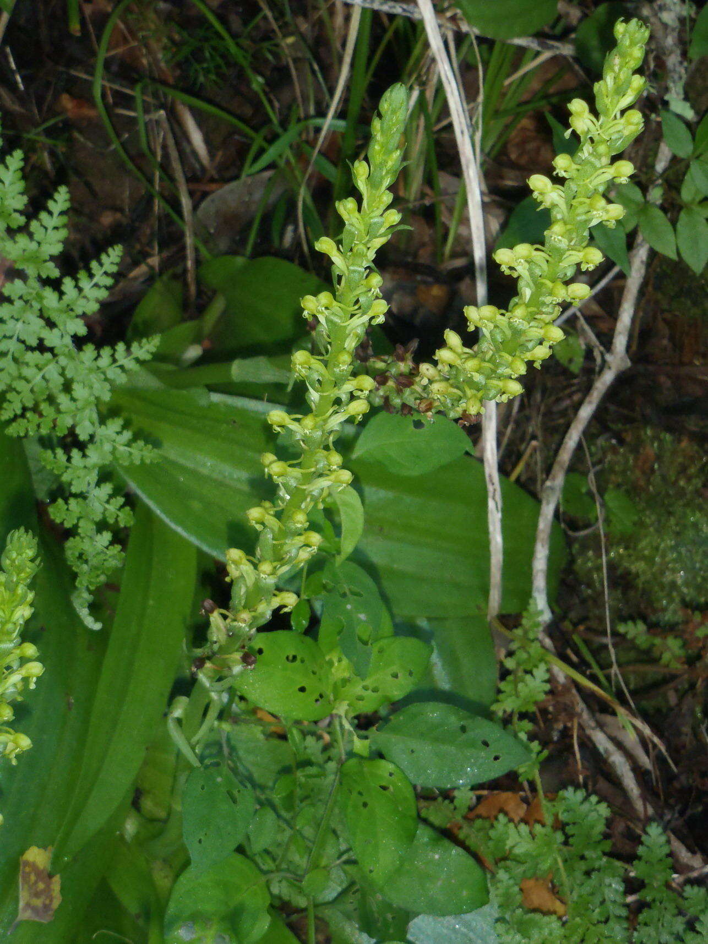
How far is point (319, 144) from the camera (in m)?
0.67
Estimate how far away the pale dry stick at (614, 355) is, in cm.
69.1
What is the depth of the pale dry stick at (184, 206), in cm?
72.1
